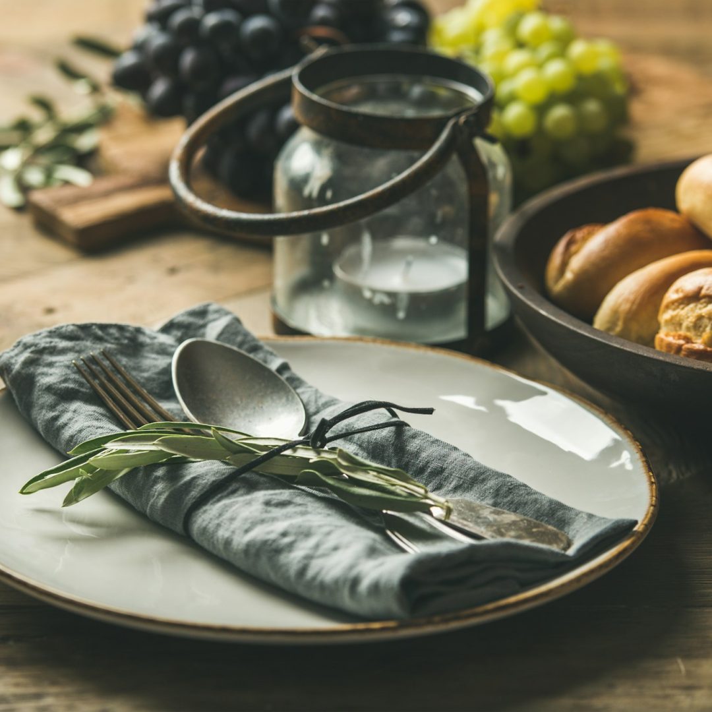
Please report the distance between the lens and the fork at (151, 411). Roughly is fine. 57 cm.
What's the overall length of the olive leaf sprig at (237, 454)? Roughly is fine. 15 cm.
what depth is the black twine at
Roughly is fine. 53 cm.
